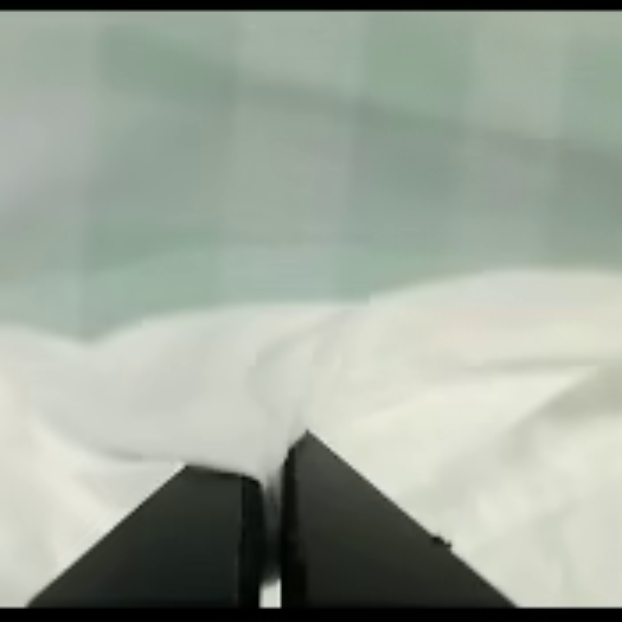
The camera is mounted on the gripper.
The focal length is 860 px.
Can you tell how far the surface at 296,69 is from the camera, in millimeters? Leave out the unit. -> 245
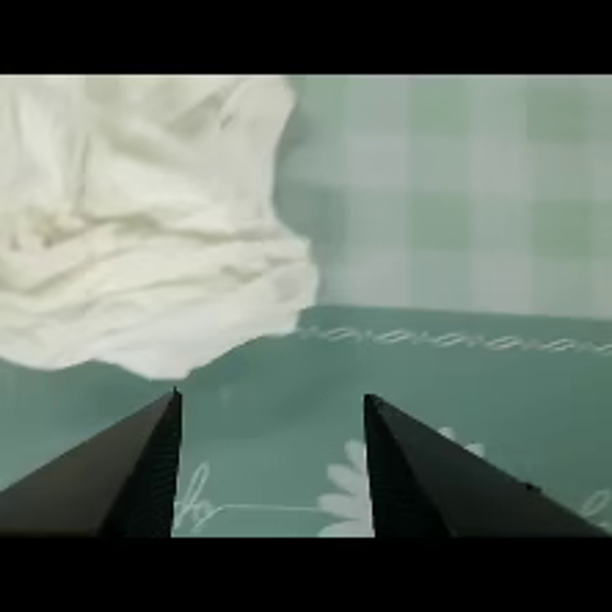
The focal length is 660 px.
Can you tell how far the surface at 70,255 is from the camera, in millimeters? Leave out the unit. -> 345
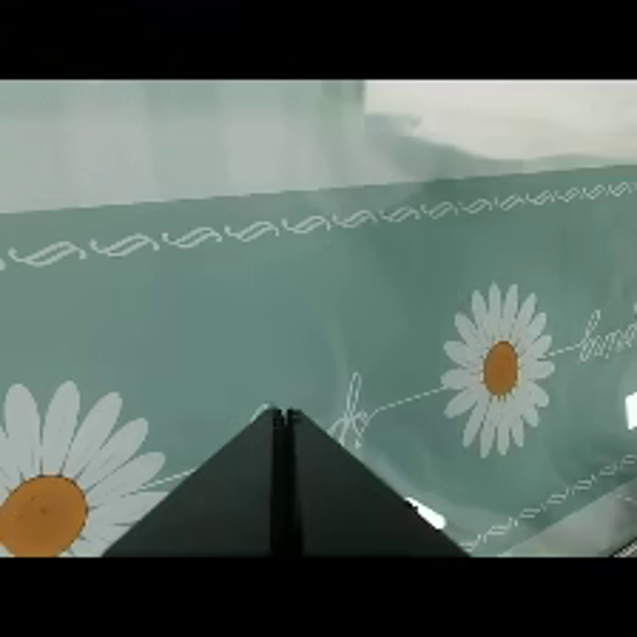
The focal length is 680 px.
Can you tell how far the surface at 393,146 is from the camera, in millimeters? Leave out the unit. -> 404
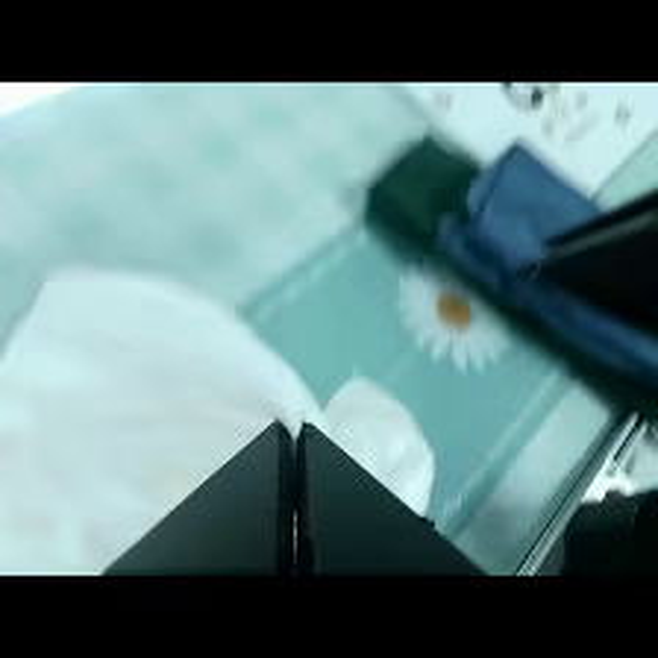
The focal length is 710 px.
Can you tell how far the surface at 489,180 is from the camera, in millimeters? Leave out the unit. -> 681
